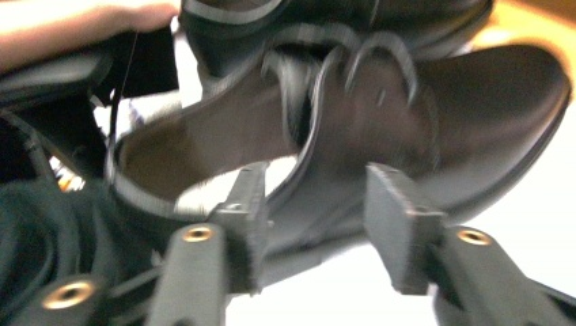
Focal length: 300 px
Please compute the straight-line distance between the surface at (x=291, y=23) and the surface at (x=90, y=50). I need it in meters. Around 0.345 m.
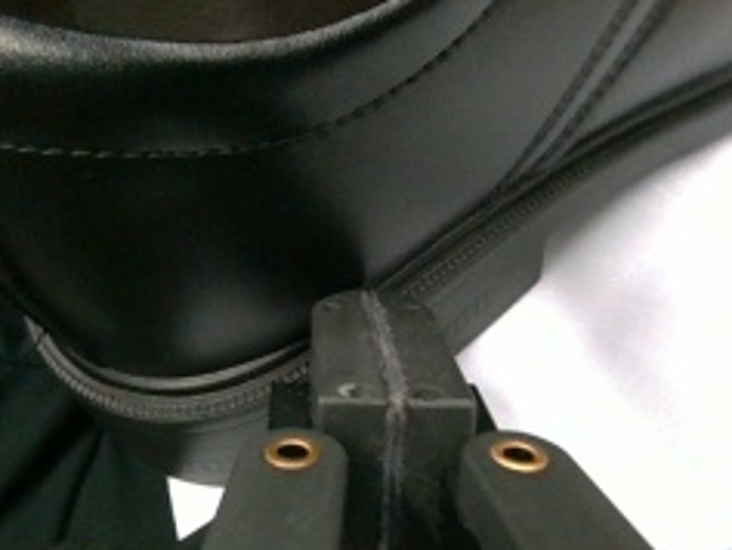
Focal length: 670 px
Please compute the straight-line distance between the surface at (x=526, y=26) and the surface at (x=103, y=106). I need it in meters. Around 0.060 m.
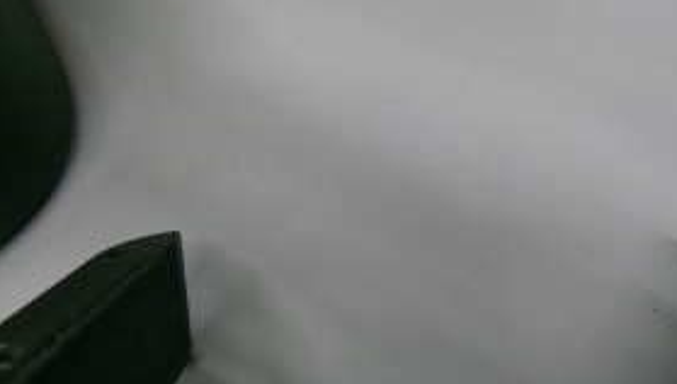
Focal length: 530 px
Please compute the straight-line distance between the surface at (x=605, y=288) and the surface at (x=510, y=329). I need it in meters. Around 0.021 m.
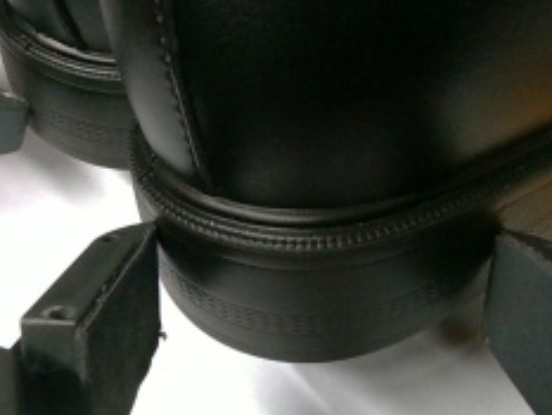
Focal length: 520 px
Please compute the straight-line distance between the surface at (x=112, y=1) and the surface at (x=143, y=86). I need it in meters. Around 0.015 m.
